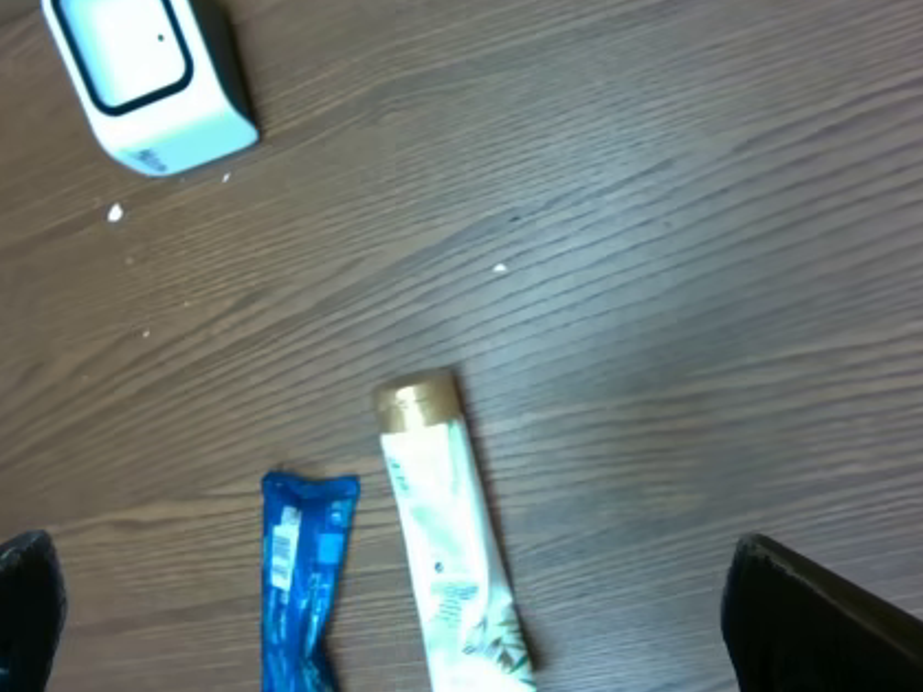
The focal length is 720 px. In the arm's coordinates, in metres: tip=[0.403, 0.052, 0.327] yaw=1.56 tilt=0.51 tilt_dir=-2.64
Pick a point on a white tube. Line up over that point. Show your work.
White tube: pixel (475, 651)
Spot straight below the gripper: (541, 377)
Offset right in the picture: about -0.032 m
Offset up in the picture: about -0.147 m
Picture right, in the arm's axes = (cos(yaw), sin(yaw)) = (cos(1.56), sin(1.56)) = (0.011, 1.000)
Picture up, in the arm's axes = (-sin(yaw), cos(yaw)) = (-1.000, 0.011)
Move = offset right * picture right + offset up * picture up = -0.032 * (0.011, 1.000) + (-0.147) * (-1.000, 0.011) = (0.147, -0.034) m
New position = tip + move = (0.403, 0.052) + (0.147, -0.034) = (0.550, 0.018) m
Length of the move = sqrt(0.147^2 + (-0.034)^2) = 0.151 m
Lined up before moving (within 0.02 m)? 0.151 >= 0.02, so no
